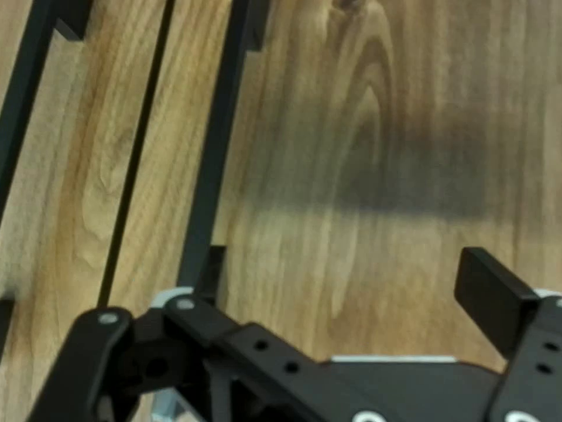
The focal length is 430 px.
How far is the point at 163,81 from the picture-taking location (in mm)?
240

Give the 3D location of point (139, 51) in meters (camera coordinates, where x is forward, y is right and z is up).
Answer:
(0.245, -0.082, 0.092)

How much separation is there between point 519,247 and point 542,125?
61mm

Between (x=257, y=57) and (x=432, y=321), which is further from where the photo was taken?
(x=257, y=57)

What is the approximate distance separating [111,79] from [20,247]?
0.108 metres

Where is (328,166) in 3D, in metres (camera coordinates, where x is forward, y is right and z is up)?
(0.222, 0.024, 0.023)

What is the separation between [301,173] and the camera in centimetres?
22.2

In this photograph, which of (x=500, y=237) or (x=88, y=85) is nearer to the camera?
(x=500, y=237)

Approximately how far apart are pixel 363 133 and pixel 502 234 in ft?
0.268

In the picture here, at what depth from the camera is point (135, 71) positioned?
243 mm

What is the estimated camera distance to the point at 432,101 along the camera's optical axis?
0.728 feet

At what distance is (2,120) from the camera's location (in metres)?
0.225

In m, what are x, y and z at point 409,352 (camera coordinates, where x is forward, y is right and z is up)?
(0.205, 0.060, -0.067)

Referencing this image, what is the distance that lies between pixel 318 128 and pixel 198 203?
75 millimetres

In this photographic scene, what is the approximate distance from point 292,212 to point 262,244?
0.022 metres

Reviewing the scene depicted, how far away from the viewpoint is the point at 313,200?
220 mm

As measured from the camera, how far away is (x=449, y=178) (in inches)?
8.47

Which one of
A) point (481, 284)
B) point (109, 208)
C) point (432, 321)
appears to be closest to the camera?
point (481, 284)

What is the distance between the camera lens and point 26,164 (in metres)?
0.241

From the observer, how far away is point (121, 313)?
107 millimetres

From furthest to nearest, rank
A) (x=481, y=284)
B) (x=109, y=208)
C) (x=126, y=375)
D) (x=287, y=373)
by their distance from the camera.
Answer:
1. (x=109, y=208)
2. (x=481, y=284)
3. (x=126, y=375)
4. (x=287, y=373)

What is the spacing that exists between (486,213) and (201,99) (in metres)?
0.157
